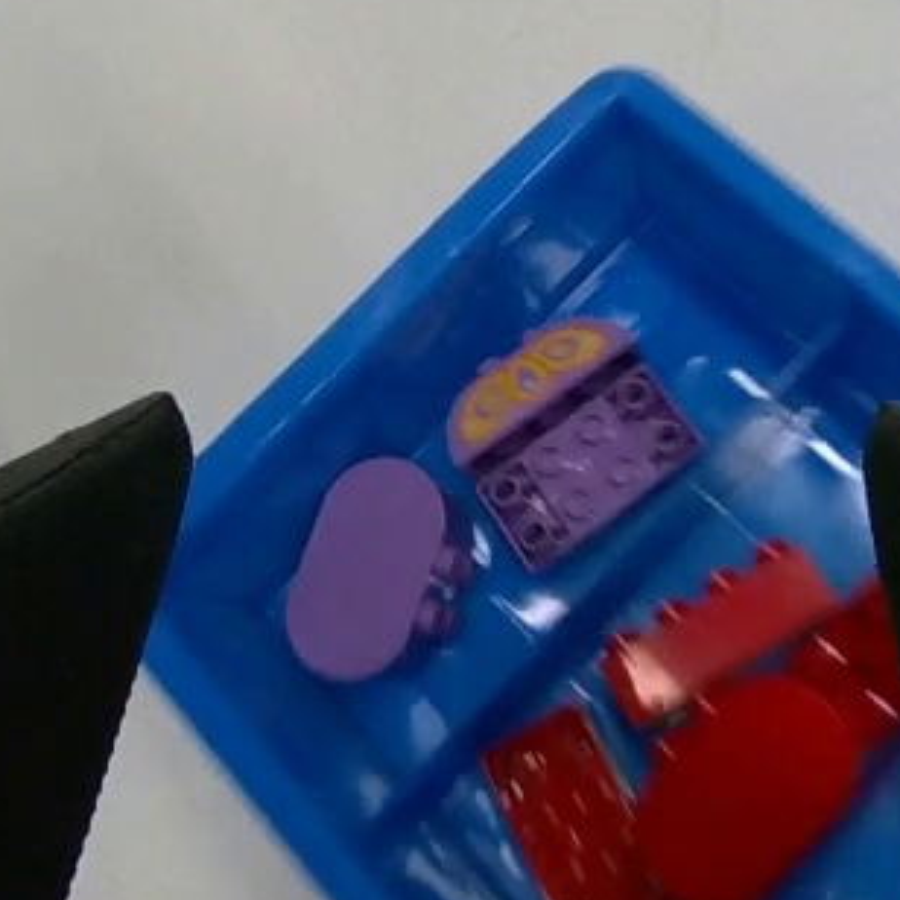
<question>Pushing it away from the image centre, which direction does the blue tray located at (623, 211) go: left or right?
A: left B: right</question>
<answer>B</answer>
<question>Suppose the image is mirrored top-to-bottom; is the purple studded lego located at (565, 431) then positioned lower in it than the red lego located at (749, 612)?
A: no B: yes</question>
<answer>B</answer>
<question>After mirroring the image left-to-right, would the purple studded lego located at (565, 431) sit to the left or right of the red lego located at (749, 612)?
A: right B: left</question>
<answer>A</answer>
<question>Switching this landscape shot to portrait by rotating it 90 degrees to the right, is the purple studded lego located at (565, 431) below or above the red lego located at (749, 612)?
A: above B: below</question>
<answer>A</answer>
